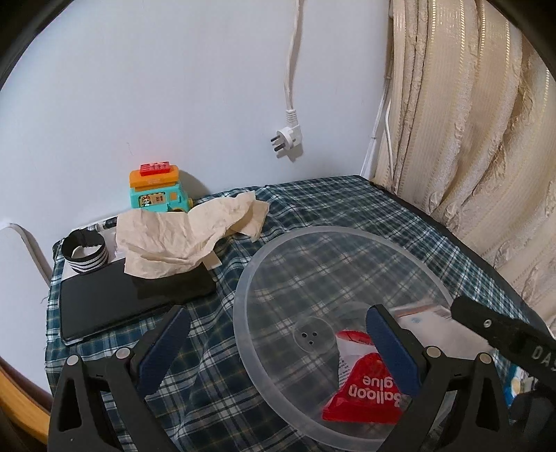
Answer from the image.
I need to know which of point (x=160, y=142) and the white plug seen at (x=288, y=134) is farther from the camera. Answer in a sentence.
The farther one is the white plug seen at (x=288, y=134).

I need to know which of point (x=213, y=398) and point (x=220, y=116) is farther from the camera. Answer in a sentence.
The farther one is point (x=220, y=116).

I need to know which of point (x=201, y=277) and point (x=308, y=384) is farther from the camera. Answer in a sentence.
The farther one is point (x=201, y=277).

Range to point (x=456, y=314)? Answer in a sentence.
Point (x=456, y=314) sits about 106 mm away.

